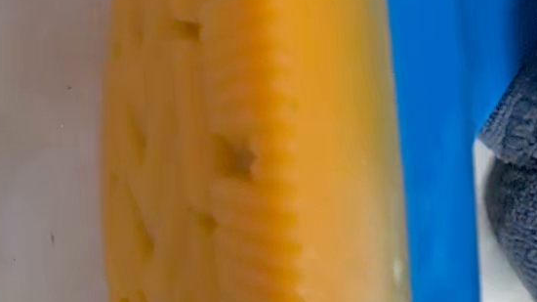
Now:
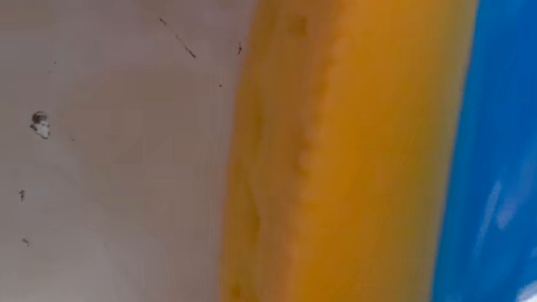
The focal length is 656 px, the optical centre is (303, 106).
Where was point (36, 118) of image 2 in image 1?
out of view
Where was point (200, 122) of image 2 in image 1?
out of view
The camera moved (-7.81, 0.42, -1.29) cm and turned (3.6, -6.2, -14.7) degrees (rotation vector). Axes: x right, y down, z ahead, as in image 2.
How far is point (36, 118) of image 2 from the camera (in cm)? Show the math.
In image 1: out of view, so can't triangulate
Depth by eye: about 12.8 cm
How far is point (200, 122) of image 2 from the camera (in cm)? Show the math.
In image 1: out of view, so can't triangulate
Depth by eye: about 13.3 cm
